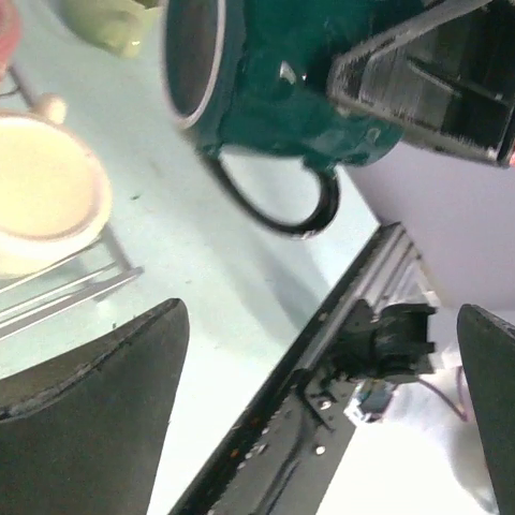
(1) If the arm was aimed at the cream mug at (16, 185) but stopped at the teal mug at (250, 48), on which side of its target did it miss, right or left?
A) right
B) left
Solution: A)
(2) If both were identical tools, which would look larger to this wrist camera, the teal mug at (250, 48) or the cream mug at (16, 185)?
A) the teal mug
B) the cream mug
Solution: A)
(3) A gripper starting at the camera moves straight at a fixed speed. Which of the cream mug at (16, 185) or the teal mug at (250, 48) takes less time to reach?
A) the teal mug
B) the cream mug
Solution: A)
(4) Suppose the cream mug at (16, 185) gets flicked horizontally so it leaves the picture as soon as possible. Does it go right or left?
A) left
B) right
Solution: A)
